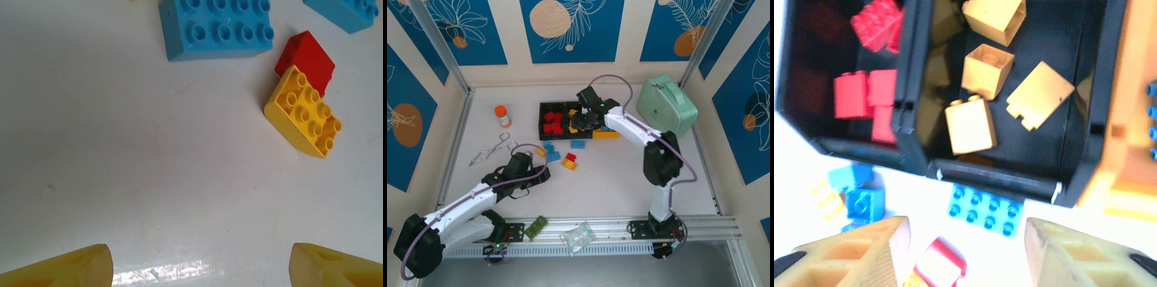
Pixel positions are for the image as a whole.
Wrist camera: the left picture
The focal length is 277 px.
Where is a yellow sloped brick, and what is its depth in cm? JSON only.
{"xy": [302, 112], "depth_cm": 17.9}
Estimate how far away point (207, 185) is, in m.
0.17
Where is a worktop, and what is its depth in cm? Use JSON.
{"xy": [147, 170], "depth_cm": 15.0}
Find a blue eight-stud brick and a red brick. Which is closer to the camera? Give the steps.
Blue eight-stud brick: at (217, 22), depth ≈ 14.8 cm
Red brick: at (306, 51), depth ≈ 19.0 cm
Depths: 14.8 < 19.0
Answer: blue eight-stud brick
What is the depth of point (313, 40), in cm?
19.3
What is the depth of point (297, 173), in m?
0.21
